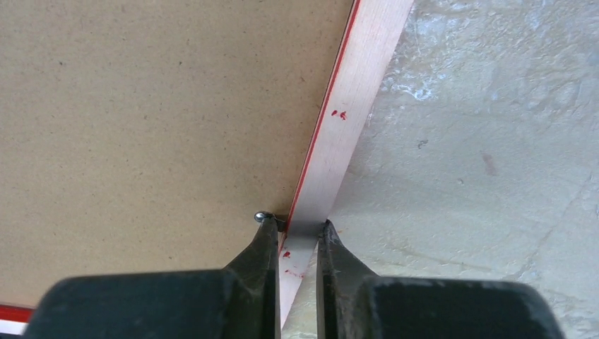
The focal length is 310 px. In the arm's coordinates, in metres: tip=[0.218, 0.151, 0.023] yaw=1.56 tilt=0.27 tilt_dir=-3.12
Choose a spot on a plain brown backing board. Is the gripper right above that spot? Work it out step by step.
Plain brown backing board: at (163, 92)
Going straight down, the gripper lands at: (301, 211)
Gap right in the image ≈ -0.056 m
Gap up in the image ≈ 0.063 m
Image right, in the arm's axes = (cos(yaw), sin(yaw)) = (cos(1.56), sin(1.56)) = (0.011, 1.000)
Image up, in the arm's axes = (-sin(yaw), cos(yaw)) = (-1.000, 0.011)
Move = gap right × image right + gap up × image up = -0.056 × (0.011, 1.000) + 0.063 × (-1.000, 0.011) = (-0.064, -0.055) m
Target = tip + move = (0.218, 0.151) + (-0.064, -0.055) = (0.154, 0.096) m
Distance to move = √((-0.064)² + (-0.055)²) = 0.084 m
Lined up (within 0.02 m)? 0.084 ≥ 0.02, so no
